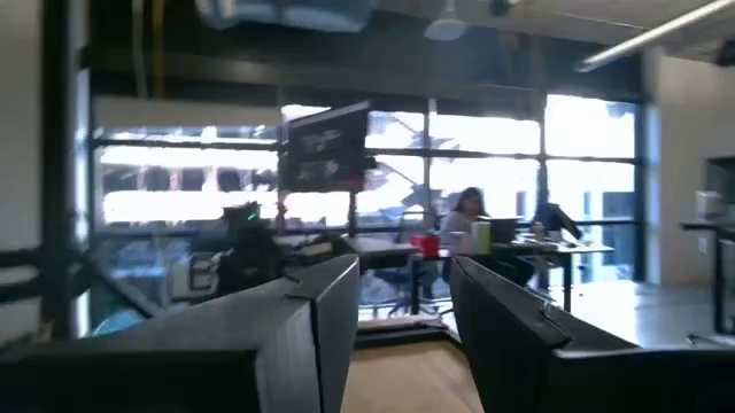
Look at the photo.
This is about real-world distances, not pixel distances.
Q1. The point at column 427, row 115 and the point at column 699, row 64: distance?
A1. Roughly 3.41 meters.

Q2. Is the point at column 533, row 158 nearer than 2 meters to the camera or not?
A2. No.

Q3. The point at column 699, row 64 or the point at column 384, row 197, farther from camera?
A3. The point at column 699, row 64.

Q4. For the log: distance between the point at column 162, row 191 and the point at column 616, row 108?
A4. Roughly 5.04 meters.

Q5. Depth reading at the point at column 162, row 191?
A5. Roughly 3.24 meters.

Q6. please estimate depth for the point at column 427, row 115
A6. Roughly 3.80 meters.

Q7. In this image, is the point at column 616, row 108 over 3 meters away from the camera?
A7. Yes.

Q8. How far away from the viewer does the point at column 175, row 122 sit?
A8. Roughly 3.22 meters.

